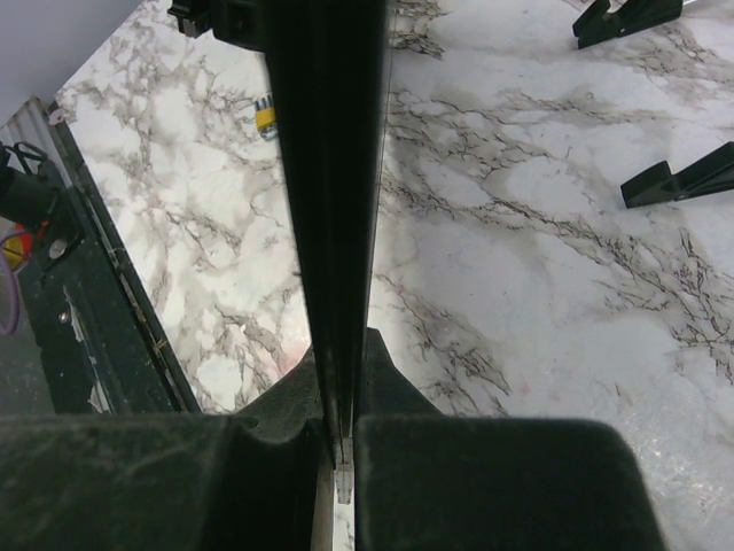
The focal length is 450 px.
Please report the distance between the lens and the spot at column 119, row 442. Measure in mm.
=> 33 millimetres
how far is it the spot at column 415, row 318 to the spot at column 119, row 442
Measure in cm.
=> 31.4 centimetres
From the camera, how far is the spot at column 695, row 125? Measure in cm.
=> 30.7 centimetres
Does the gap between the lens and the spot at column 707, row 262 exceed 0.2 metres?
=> yes
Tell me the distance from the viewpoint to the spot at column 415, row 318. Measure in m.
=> 0.342 metres
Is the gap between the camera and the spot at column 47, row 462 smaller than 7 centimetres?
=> yes
